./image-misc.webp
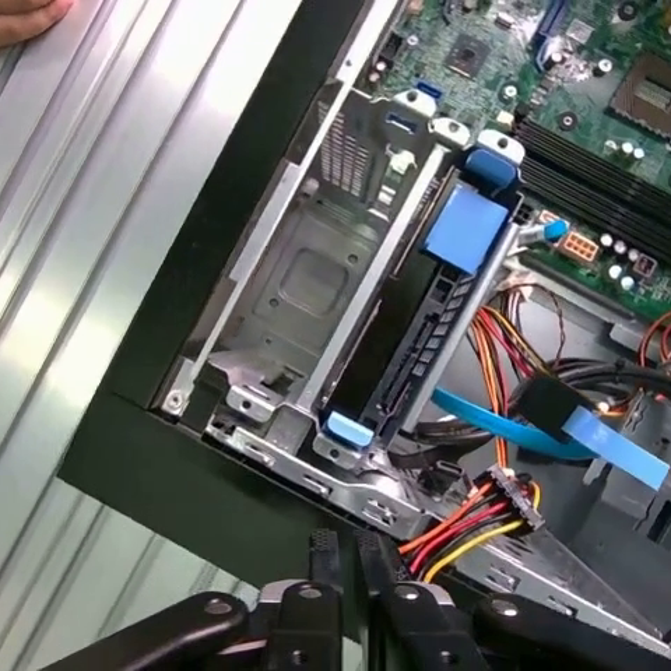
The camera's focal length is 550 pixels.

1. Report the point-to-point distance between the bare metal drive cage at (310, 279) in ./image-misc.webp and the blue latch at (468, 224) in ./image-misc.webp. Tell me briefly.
Estimated: 170 millimetres.
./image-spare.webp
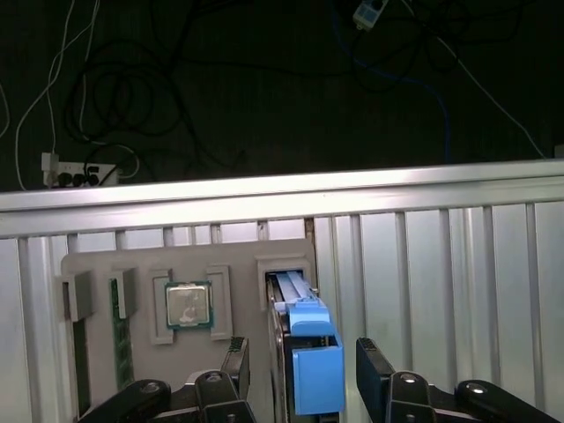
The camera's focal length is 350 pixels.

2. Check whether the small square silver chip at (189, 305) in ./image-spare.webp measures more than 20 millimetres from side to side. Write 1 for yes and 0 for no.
1
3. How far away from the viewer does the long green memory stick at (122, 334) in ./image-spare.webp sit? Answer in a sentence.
Its depth is about 268 millimetres.
